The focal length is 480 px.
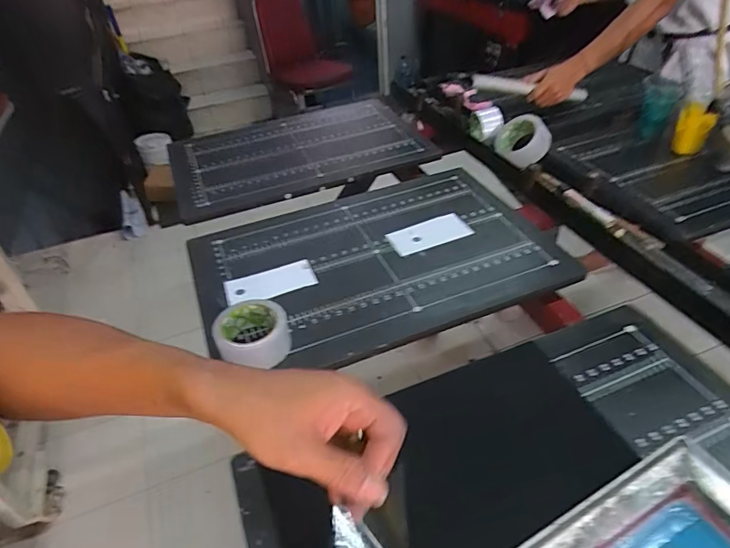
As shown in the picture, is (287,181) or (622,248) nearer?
(622,248)

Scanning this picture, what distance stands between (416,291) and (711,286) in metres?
0.445

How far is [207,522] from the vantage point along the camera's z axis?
1.383m

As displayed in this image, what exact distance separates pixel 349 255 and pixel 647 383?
490mm

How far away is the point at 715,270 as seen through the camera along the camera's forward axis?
75.2 cm

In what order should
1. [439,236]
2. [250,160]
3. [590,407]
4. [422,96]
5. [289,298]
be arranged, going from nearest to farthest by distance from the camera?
1. [590,407]
2. [289,298]
3. [439,236]
4. [250,160]
5. [422,96]

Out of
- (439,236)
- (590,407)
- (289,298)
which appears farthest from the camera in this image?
(439,236)

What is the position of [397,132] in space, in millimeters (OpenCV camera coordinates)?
(86, -379, 1286)

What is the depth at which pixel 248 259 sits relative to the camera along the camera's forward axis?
856mm

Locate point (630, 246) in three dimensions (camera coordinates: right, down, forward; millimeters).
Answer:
(456, -48, 821)

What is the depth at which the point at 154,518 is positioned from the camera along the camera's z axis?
1.424 meters

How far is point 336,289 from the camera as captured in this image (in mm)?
792

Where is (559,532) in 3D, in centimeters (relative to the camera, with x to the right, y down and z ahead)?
(18.3, 24.4, 45.0)

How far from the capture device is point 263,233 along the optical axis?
3.031ft

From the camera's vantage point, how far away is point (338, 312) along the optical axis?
742mm

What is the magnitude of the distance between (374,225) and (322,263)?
0.142 metres

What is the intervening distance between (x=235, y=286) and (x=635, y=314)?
2.051 ft

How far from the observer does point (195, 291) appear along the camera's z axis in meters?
0.843

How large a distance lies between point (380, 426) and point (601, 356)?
457 millimetres

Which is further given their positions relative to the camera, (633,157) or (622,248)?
(633,157)

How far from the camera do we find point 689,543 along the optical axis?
462 mm

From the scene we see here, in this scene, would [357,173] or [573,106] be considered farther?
[573,106]

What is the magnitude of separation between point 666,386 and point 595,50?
922 millimetres
